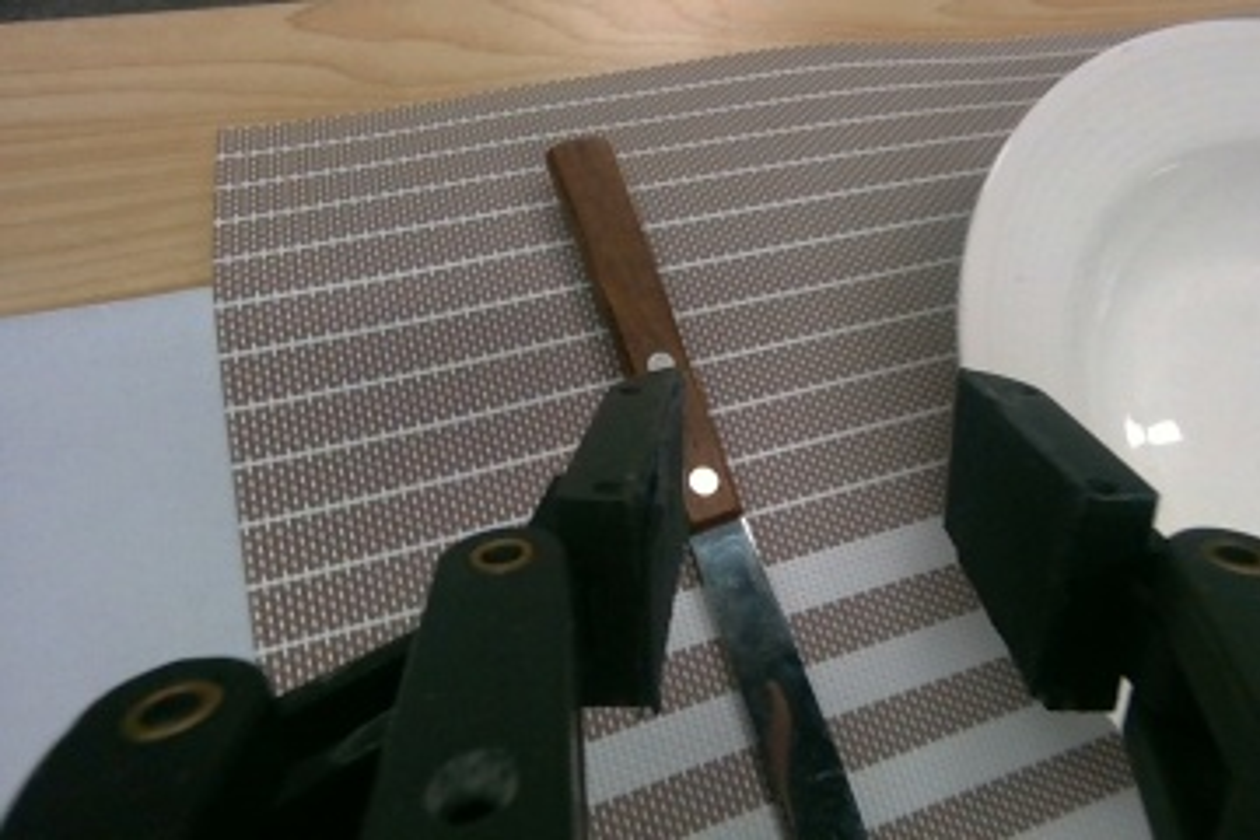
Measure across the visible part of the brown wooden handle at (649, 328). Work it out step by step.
Physical span ~ 1.4 cm
Opposite edges: (618, 341), (673, 320)
Span in pixels = sqrt((673 - 618)**2 + (341 - 320)**2) = 59 px
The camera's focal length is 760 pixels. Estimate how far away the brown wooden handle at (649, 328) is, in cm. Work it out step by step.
Depth = focal length * physical span / span in pixels = 760 * 1.4 / 59 = 18.0 cm
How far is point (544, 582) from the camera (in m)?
0.068
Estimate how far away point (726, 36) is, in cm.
24.1
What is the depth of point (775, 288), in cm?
19.2
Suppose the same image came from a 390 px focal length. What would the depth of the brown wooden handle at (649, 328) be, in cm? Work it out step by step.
Depth = focal length * physical span / span in pixels = 390 * 1.4 / 59 = 9.3 cm
